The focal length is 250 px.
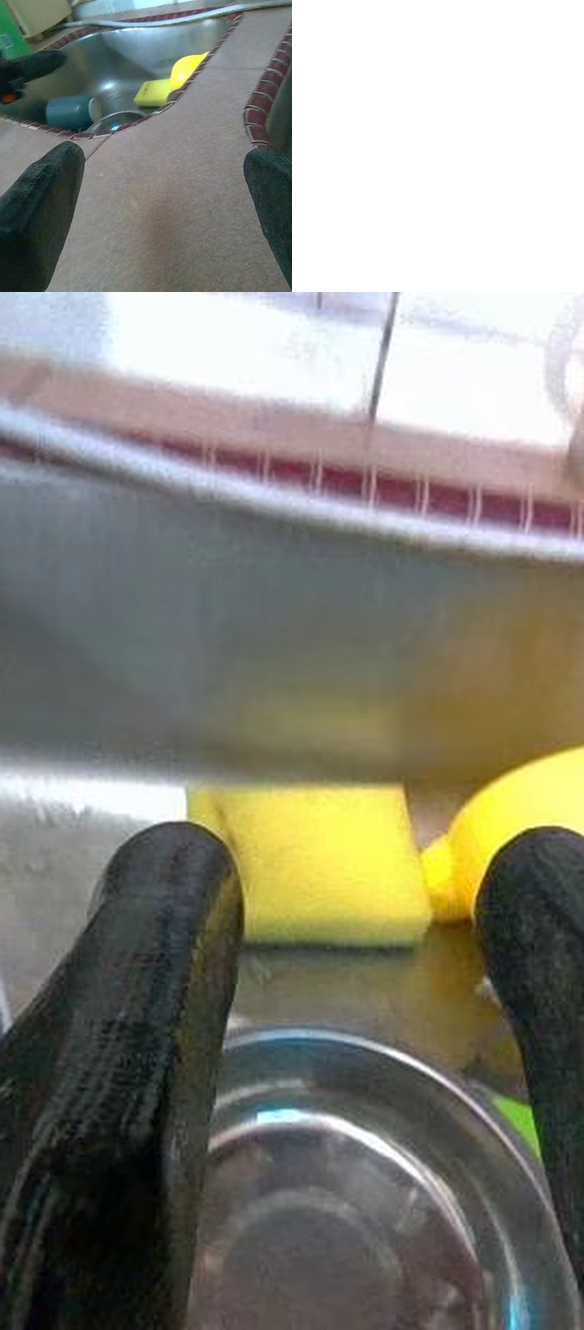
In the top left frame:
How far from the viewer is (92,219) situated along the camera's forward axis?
0.15 m

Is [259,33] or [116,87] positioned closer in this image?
[259,33]

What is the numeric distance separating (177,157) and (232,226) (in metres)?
0.06

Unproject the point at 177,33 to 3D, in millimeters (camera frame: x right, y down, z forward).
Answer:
(56, -201, 433)

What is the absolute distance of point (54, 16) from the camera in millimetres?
585

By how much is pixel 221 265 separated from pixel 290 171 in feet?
0.21

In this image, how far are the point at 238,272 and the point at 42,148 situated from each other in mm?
192

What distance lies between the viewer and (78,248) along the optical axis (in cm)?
14.1

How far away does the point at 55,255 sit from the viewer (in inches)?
2.86

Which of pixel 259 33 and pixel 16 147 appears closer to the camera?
pixel 16 147

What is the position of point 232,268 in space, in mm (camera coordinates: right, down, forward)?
(39, 56, 112)

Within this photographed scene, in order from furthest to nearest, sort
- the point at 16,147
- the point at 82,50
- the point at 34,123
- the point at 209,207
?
the point at 82,50 > the point at 34,123 > the point at 16,147 > the point at 209,207

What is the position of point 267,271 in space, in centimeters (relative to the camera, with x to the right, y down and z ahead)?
(5.3, 5.5, 10.7)

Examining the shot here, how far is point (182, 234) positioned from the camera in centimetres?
13.0

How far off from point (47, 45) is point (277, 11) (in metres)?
0.46

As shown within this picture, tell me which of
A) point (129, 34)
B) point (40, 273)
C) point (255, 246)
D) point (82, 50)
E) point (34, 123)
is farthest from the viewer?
point (82, 50)

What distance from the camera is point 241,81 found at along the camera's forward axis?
8.63 inches

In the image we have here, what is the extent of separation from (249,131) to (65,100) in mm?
394

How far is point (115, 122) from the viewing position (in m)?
0.50

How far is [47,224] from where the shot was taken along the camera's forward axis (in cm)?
6.6

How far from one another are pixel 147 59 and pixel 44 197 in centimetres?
48.9

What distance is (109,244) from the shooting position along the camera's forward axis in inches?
5.43

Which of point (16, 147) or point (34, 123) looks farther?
point (34, 123)
